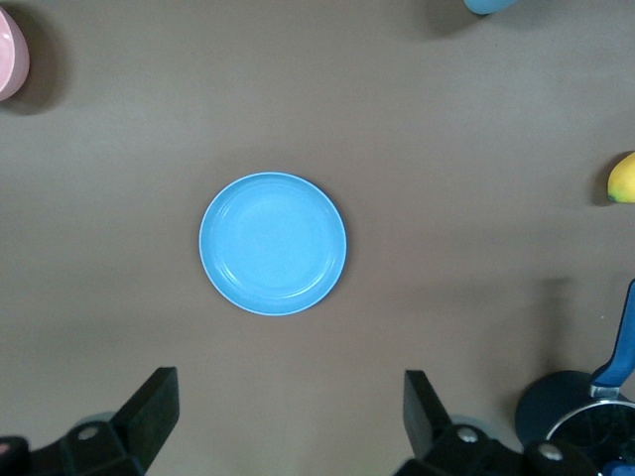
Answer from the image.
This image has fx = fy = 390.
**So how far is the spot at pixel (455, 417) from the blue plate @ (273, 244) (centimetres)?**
39.4 centimetres

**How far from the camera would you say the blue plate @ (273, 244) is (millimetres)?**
540 millimetres

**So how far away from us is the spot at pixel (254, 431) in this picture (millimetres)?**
607 millimetres

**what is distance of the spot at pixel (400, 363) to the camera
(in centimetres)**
57.9 centimetres

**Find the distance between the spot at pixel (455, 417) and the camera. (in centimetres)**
59.7 centimetres

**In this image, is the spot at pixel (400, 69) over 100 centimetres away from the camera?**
nope

